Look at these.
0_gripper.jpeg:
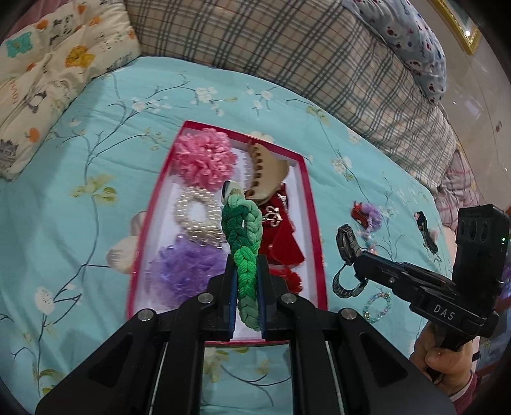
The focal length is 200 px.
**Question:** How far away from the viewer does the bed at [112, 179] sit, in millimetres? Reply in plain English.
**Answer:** I'd estimate 208 millimetres.

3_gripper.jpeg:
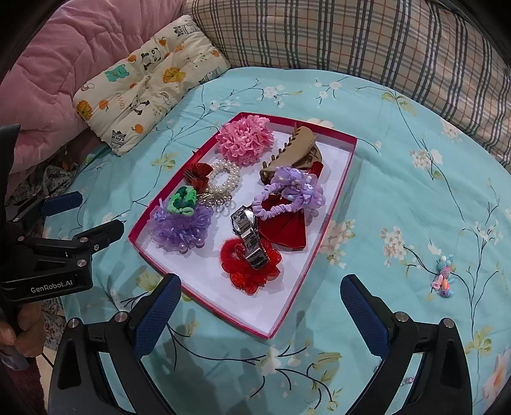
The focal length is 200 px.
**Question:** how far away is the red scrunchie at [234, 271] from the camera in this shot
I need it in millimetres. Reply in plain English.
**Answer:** The red scrunchie at [234, 271] sits about 188 millimetres away.

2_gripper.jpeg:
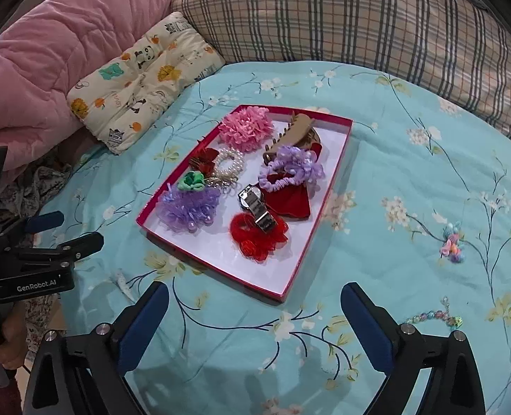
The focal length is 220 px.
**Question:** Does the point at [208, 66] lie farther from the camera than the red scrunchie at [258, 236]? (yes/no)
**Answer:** yes

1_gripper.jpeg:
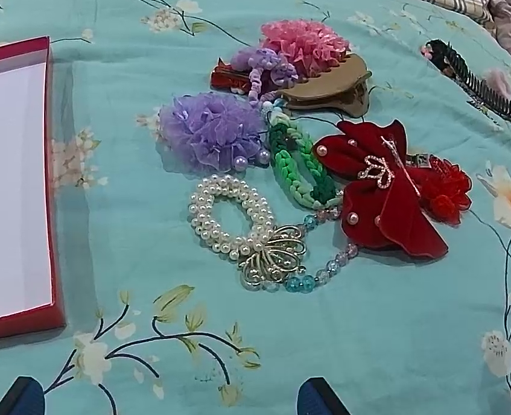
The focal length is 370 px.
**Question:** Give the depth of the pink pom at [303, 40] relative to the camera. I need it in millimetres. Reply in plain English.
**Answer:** Roughly 336 millimetres from the viewpoint.

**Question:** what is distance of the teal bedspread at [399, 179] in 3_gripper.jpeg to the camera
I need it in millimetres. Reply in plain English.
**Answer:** About 238 millimetres.

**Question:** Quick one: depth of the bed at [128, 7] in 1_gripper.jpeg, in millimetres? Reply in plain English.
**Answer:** About 369 millimetres.

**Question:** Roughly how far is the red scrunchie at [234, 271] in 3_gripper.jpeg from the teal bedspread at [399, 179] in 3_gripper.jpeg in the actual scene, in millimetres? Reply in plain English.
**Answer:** approx 267 millimetres

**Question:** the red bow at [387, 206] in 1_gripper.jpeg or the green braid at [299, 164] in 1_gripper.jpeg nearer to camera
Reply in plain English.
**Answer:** The red bow is closer.

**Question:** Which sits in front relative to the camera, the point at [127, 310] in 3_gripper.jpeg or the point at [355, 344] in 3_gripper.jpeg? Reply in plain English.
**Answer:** Closer: the point at [355, 344] in 3_gripper.jpeg

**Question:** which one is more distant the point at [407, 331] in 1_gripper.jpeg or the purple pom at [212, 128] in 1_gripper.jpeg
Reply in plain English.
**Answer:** the purple pom at [212, 128] in 1_gripper.jpeg

